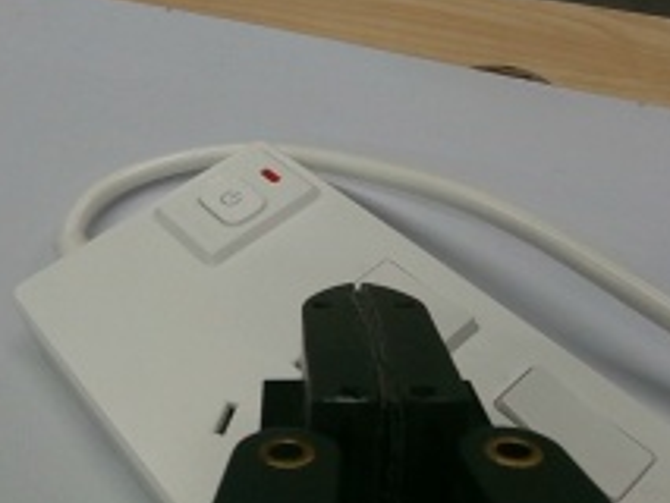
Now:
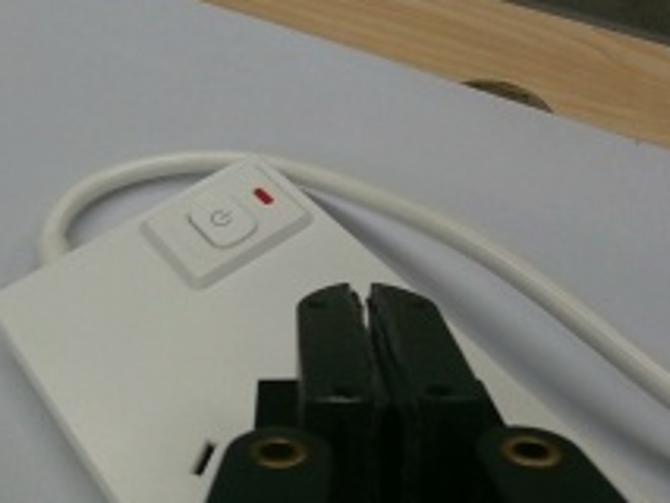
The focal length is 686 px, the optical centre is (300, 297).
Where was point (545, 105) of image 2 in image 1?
[546, 80]
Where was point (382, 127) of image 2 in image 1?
[386, 112]
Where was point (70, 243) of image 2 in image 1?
[88, 236]
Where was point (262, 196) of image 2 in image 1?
[270, 175]
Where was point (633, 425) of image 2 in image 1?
[658, 371]
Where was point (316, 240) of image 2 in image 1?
[324, 212]
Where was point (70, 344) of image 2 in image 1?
[93, 324]
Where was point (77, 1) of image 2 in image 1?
[86, 25]
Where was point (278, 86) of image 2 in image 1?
[282, 84]
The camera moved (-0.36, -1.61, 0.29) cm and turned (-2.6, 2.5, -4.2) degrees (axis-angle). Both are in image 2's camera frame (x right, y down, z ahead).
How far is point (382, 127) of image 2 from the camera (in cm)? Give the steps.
In image 1: (386, 112)
Lens distortion: small
Corrected for the turn = (386, 112) rotated by (2.6, -2.5, 4.2) degrees = (371, 85)
Parallax in y = 85 - 127 = -42 px
Pixels from centre = 85 - 297 = -212 px
Depth = (focal length × move down - pixels from centre × move ahead) / parallax = (686 × (-1.61) - (-212) × 0.29) / (-42) = (-1104.46 - (-61.48)) / (-42) = -1042.98 / (-42) = 24.8 cm
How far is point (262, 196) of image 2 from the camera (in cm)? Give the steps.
In image 1: (270, 175)
Lens distortion: small
Corrected for the turn = (270, 175) rotated by (2.6, -2.5, 4.2) degrees = (250, 139)
Parallax in y = 139 - 196 = -57 px
Pixels from centre = 139 - 297 = -158 px
Depth = (focal length × move down - pixels from centre × move ahead) / parallax = (686 × (-1.61) - (-158) × 0.29) / (-57) = (-1104.46 - (-45.82)) / (-57) = -1058.64 / (-57) = 18.6 cm
